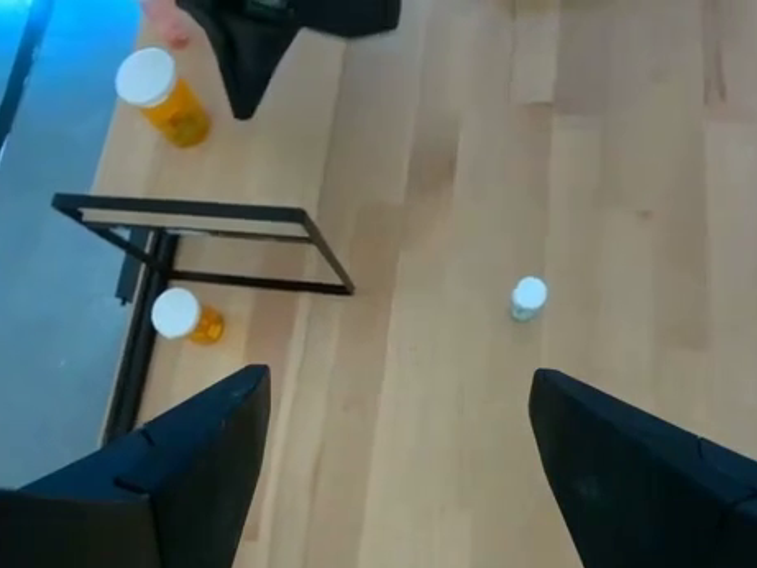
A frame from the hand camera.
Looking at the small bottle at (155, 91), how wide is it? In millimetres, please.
38 millimetres
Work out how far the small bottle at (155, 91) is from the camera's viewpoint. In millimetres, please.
382 millimetres
